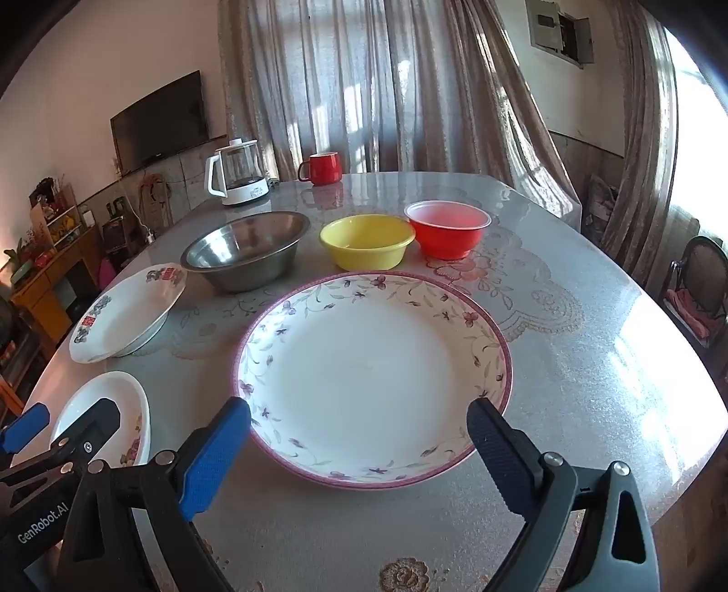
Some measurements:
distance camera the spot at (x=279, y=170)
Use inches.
Its depth is about 67.8 in.
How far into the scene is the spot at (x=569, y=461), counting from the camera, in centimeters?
About 13.4 cm.
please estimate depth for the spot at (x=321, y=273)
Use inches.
Approximately 13.2 in.
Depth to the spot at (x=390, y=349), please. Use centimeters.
It's about 22.7 cm away.
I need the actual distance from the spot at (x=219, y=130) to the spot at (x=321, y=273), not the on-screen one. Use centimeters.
The distance is about 197.7 cm.
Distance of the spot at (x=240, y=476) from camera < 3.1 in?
no
